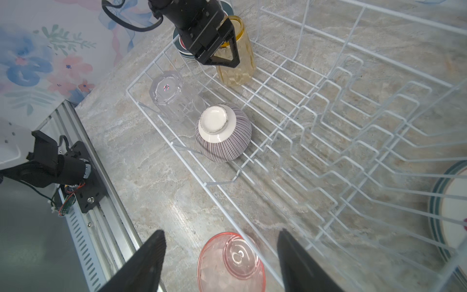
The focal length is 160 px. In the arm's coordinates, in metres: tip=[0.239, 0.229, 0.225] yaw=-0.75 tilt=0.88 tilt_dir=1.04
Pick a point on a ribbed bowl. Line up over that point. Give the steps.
Ribbed bowl: pixel (222, 151)
Where the gripper would land: (250, 223)
Offset right in the picture ≈ -0.034 m
Offset up in the picture ≈ 0.109 m
Picture right, in the arm's axes = (cos(yaw), sin(yaw)) = (cos(-0.75), sin(-0.75)) = (0.732, -0.682)
Picture up, in the arm's axes = (-sin(yaw), cos(yaw)) = (0.682, 0.732)
Move = offset right × picture right + offset up × picture up = -0.034 × (0.732, -0.682) + 0.109 × (0.682, 0.732) = (0.049, 0.103) m
Goal = tip + move = (0.239, 0.229) + (0.049, 0.103) = (0.288, 0.332) m
Length of the move = √(0.049² + 0.103²) = 0.114 m
Already lined up (within 0.02 m)? 0.114 ≥ 0.02, so no
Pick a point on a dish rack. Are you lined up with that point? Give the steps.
Dish rack: pixel (352, 100)
Where the gripper would land: (250, 223)
Offset right in the picture ≈ 0.203 m
Offset up in the picture ≈ 0.194 m
Picture right, in the arm's axes = (cos(yaw), sin(yaw)) = (cos(-0.75), sin(-0.75)) = (0.732, -0.682)
Picture up, in the arm's axes = (-sin(yaw), cos(yaw)) = (0.682, 0.732)
Move = offset right × picture right + offset up × picture up = 0.203 × (0.732, -0.682) + 0.194 × (0.682, 0.732) = (0.281, 0.004) m
Goal = tip + move = (0.239, 0.229) + (0.281, 0.004) = (0.520, 0.233) m
Length of the move = √(0.281² + 0.004²) = 0.281 m
Lined up (within 0.02 m)? 0.281 ≥ 0.02, so no
